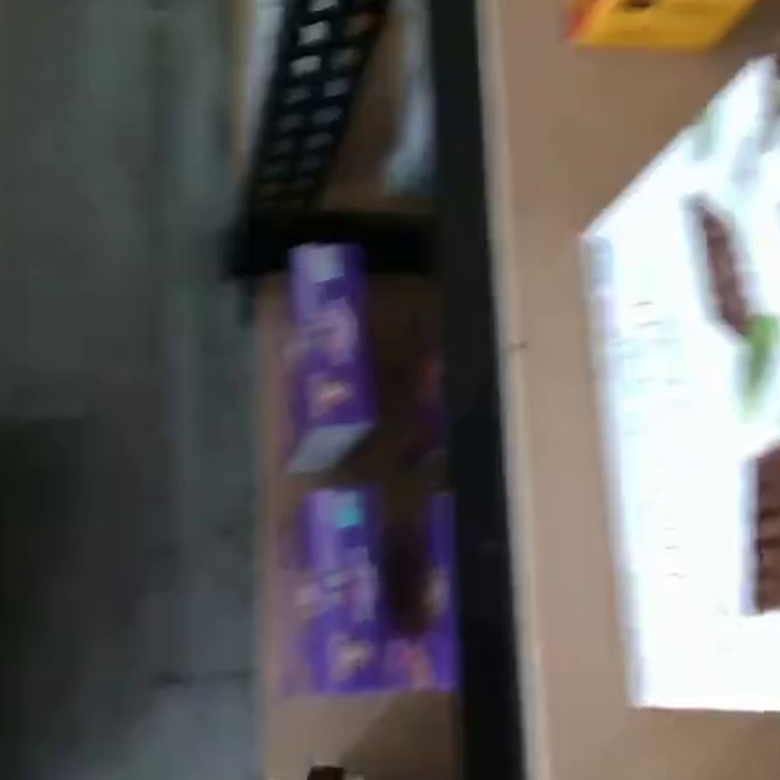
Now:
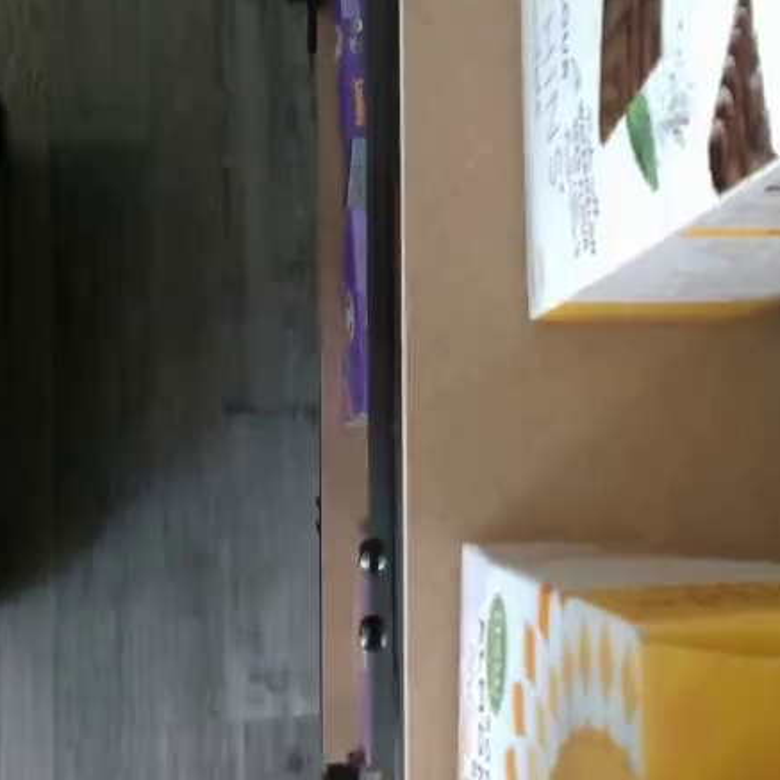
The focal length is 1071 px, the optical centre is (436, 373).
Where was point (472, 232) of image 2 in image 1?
[585, 635]
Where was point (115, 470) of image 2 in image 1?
[44, 754]
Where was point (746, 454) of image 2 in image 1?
out of view
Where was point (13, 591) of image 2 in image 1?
out of view
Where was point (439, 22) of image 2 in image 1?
[545, 461]
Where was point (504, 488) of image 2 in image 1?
out of view
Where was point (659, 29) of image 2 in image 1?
out of view
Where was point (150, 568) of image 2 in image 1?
out of view
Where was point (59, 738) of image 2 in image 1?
out of view
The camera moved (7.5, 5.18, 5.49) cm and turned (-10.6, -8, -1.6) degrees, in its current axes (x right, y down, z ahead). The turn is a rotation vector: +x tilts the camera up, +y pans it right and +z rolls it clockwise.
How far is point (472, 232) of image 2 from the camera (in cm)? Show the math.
Same point in image 1: (585, 635)
Lens distortion: small
Corrected for the turn = (585, 635) rotated by (10.6, 8, 1.6) degrees = (731, 442)
Disparity in x = 731 - 472 = 259 px
Pixels from centre = 731 - 436 = 295 px
Depth = (focal length × move right - pixels from centre × move ahead) / disparity = (1071 × 7.5 - 295 × 5.49) / 259 = (8032.5 - 1619.55) / 259 = 6412.95 / 259 = 24.8 cm
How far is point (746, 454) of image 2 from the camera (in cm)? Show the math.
Same point in image 1: out of view, so can't triangulate
Depth by eye ≈ 25.1 cm
